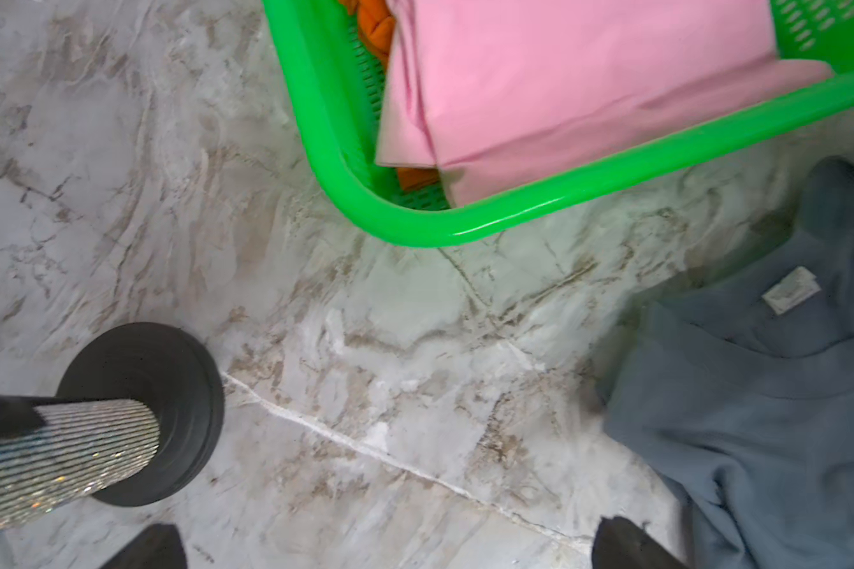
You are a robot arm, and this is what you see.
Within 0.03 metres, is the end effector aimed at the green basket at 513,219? No
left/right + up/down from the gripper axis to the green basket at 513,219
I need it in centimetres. 5.9 centimetres to the right, 2.5 centimetres up
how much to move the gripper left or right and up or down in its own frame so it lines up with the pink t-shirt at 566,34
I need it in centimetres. 11.5 centimetres to the right, 10.5 centimetres up
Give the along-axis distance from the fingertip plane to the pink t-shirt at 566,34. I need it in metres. Roughly 0.260 metres
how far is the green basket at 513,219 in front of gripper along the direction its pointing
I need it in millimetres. Roughly 138 millimetres
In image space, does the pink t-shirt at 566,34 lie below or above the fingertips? Above
